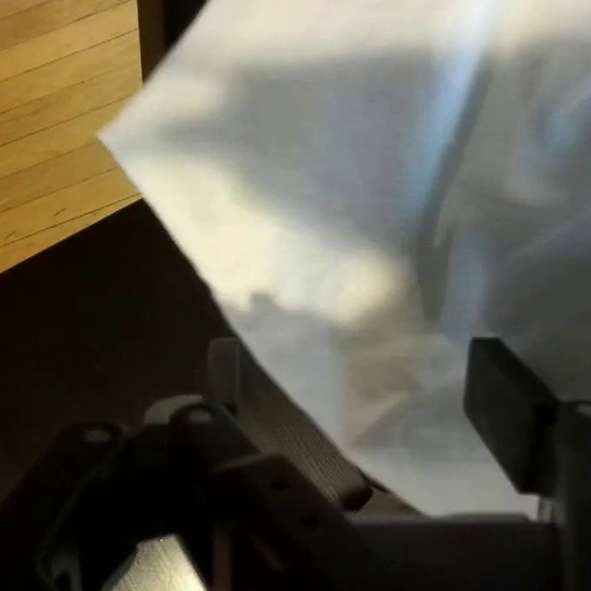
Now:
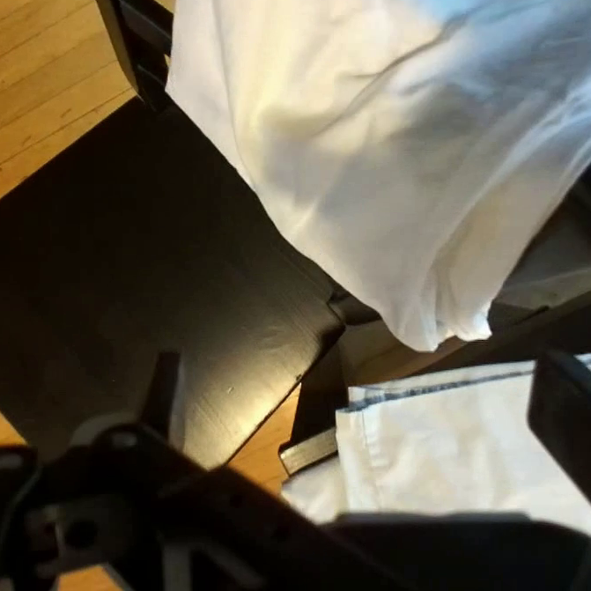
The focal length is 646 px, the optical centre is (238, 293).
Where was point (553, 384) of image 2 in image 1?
on the gripper
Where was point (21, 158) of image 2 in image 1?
[1, 252]
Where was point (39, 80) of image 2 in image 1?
[36, 175]
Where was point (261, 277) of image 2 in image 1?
[274, 418]
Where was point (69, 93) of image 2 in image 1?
[66, 192]
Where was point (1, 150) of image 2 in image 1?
out of view
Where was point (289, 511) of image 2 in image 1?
on the gripper
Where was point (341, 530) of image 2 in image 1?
on the gripper
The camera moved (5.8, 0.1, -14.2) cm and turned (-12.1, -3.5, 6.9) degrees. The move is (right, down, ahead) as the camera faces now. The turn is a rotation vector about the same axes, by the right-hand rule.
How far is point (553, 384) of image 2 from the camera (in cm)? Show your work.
In image 1: it moves with the camera, so can't triangulate
Estimated depth ~ 14.9 cm
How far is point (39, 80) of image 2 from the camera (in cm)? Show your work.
In image 1: (36, 175)
Lens distortion: small
With the camera's turn undone = (36, 175) rotated by (12.1, 3.5, -6.9) degrees = (46, 55)
Disparity in y = 55 - 80 = -25 px
Pixels from centre = 55 - 293 = -238 px
Depth = (focal length * move down - pixels from centre * move ahead) / disparity = (646 * 0.1 - (-238) * (-14.2)) / (-25) = (64.6 - 3379.6) / (-25) = -3315 / (-25) = 132.6 cm
